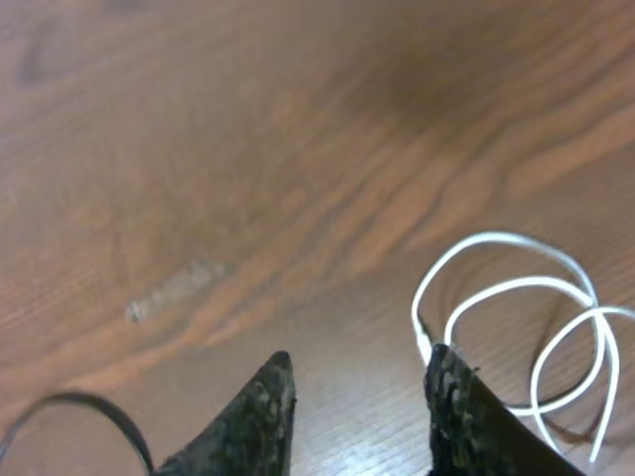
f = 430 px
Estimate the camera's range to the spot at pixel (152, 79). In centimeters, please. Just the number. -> 32.8
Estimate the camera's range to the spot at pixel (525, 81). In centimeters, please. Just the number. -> 25.5
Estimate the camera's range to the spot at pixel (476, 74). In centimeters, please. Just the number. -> 26.3
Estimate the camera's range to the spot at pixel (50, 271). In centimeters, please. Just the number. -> 33.6
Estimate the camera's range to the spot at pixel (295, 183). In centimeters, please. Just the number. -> 28.9
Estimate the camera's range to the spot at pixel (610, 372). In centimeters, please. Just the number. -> 22.8
